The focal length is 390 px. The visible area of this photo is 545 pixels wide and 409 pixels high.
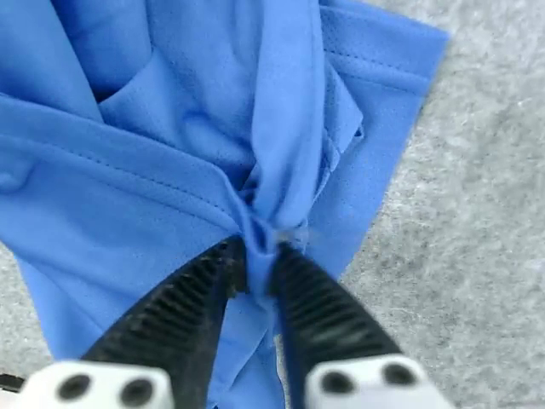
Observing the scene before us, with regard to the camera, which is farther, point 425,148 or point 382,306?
point 382,306

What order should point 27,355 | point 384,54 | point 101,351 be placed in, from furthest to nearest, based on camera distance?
point 27,355 → point 384,54 → point 101,351

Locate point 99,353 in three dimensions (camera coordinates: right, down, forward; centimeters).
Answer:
(-3.6, 3.3, 8.2)

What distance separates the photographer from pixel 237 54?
12.1 centimetres

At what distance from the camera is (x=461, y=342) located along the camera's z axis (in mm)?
189

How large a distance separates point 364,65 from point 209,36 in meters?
0.049

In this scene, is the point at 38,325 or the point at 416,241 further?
the point at 38,325

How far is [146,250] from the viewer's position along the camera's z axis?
0.149 m

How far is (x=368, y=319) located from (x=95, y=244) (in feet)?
0.348

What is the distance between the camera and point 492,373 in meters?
0.199

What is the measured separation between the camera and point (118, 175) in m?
0.136

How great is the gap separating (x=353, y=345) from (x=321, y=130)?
0.064m

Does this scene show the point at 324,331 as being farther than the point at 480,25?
No

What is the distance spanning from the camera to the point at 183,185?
136mm

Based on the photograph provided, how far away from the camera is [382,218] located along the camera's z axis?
158mm

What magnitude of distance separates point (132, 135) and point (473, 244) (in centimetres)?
14.0

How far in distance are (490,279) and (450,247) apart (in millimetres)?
26

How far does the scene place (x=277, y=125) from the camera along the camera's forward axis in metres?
0.121

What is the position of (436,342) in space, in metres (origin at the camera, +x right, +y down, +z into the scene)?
(0.083, 0.071, 0.190)

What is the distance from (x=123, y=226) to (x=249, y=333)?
0.067 meters

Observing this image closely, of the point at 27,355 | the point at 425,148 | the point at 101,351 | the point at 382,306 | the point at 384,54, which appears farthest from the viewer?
the point at 27,355

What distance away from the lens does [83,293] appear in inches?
6.25

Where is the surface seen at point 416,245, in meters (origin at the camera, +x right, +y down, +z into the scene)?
(0.063, 0.020, 0.163)
